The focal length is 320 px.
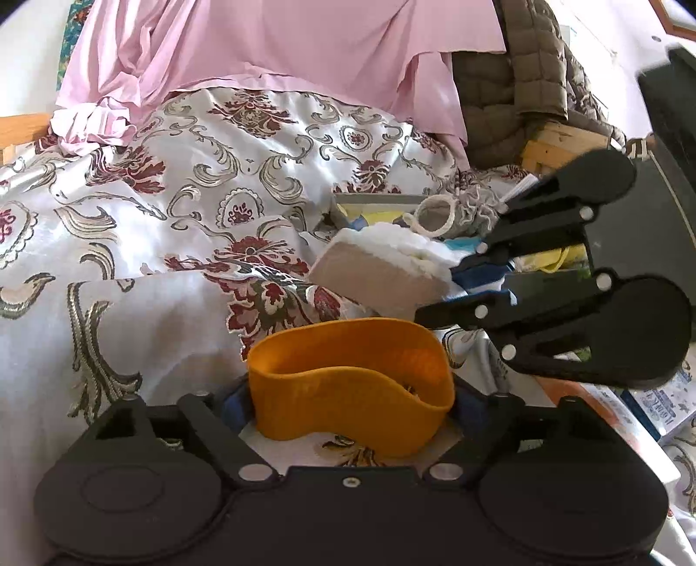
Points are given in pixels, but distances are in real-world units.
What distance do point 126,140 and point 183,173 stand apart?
23.1 centimetres

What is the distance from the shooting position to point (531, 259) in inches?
10.33

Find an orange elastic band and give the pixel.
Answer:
(348,388)

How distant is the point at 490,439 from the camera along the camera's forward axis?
7.0 cm

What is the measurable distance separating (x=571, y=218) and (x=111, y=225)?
284mm

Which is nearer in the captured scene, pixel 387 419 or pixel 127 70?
pixel 387 419

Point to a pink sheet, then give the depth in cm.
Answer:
(270,48), 69.1 cm

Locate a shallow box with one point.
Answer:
[392, 209]

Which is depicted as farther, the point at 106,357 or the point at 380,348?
the point at 380,348

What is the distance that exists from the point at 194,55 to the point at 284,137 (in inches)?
20.22

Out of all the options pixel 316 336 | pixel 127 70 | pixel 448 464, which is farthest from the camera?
pixel 127 70

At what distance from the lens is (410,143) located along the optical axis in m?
0.590

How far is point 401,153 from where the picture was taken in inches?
21.96

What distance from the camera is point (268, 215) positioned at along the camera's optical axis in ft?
1.295

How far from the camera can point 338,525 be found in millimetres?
46

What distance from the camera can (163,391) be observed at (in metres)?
0.115

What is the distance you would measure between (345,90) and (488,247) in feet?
2.996

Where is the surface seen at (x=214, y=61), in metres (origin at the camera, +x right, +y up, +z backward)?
(-0.371, 0.644, -0.642)

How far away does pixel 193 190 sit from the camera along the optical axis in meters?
0.358

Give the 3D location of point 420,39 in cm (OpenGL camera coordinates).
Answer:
(18.2, 69.1, -64.3)

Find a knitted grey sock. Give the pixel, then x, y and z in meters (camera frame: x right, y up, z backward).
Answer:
[453,213], at (0.084, 0.072, -0.257)

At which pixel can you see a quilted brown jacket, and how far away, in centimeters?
(513, 87), 65.0 centimeters
